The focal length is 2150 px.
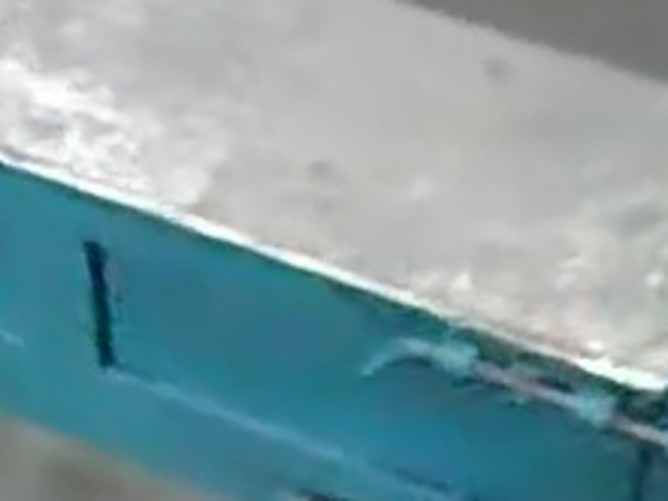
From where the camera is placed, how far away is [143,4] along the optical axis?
1367mm

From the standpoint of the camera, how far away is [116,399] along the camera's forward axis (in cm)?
115.8

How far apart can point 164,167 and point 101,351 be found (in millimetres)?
251

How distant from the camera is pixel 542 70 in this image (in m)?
1.32

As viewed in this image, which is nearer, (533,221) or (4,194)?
(4,194)

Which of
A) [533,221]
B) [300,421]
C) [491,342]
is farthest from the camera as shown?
[533,221]

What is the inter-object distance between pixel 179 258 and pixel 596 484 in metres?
0.22

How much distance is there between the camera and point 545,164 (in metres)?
1.31

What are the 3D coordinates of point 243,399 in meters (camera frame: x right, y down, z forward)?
(-0.046, 0.076, 1.101)

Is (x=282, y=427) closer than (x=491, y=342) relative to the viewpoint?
No

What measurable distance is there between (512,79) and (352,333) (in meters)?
0.35

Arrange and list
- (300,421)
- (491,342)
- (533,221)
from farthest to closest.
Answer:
1. (533,221)
2. (300,421)
3. (491,342)

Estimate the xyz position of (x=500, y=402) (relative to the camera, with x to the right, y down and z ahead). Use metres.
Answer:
(0.077, 0.071, 1.007)

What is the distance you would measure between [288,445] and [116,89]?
336 millimetres

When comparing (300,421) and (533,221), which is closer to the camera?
(300,421)

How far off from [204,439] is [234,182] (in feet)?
0.80

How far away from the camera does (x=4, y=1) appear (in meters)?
1.37

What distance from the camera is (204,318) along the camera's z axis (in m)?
1.06

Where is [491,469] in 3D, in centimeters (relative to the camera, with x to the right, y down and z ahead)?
(7.6, 10.6, 105.5)

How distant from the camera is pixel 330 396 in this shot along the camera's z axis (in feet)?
3.48

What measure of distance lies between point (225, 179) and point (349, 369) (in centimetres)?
34.3

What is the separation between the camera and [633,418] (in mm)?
977

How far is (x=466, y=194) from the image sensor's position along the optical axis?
4.330 feet
